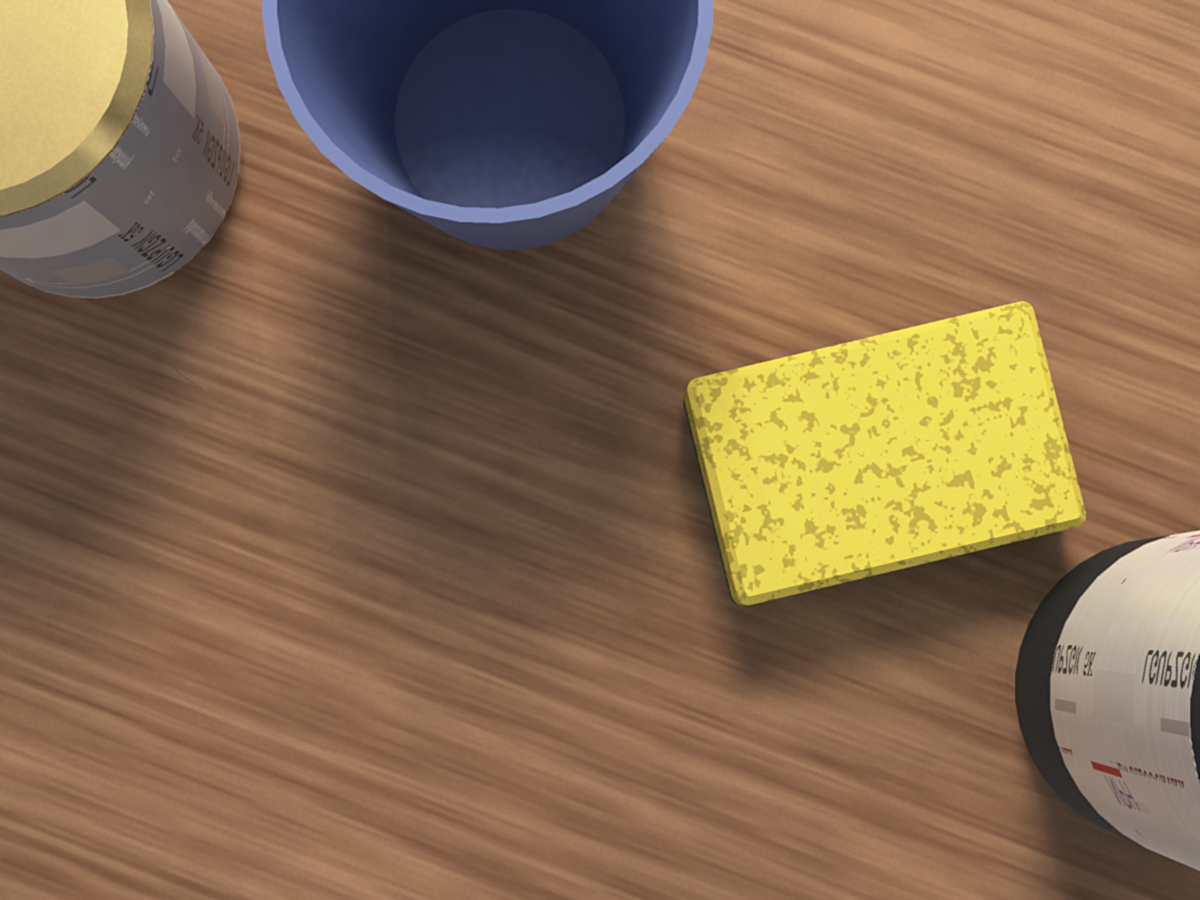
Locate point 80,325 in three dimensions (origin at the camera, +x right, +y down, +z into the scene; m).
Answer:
(-0.131, -0.031, 0.512)

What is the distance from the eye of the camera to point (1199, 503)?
50.9cm

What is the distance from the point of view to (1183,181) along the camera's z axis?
1.691ft

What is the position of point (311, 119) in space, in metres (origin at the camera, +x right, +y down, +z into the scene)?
(-0.058, -0.067, 0.409)

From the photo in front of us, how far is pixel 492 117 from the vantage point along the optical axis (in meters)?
0.51

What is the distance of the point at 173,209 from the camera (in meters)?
0.47

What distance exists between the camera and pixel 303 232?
51.4 centimetres

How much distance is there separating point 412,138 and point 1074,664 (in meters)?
0.21

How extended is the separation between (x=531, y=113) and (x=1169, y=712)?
23.0 centimetres

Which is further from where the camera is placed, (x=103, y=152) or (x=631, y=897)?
(x=631, y=897)

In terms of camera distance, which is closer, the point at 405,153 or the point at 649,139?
the point at 649,139

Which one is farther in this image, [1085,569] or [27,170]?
[1085,569]

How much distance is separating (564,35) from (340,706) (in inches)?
6.99

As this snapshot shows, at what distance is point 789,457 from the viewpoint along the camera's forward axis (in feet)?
1.58

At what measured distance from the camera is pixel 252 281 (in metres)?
0.51

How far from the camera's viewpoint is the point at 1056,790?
0.50 metres

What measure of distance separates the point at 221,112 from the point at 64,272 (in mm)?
54
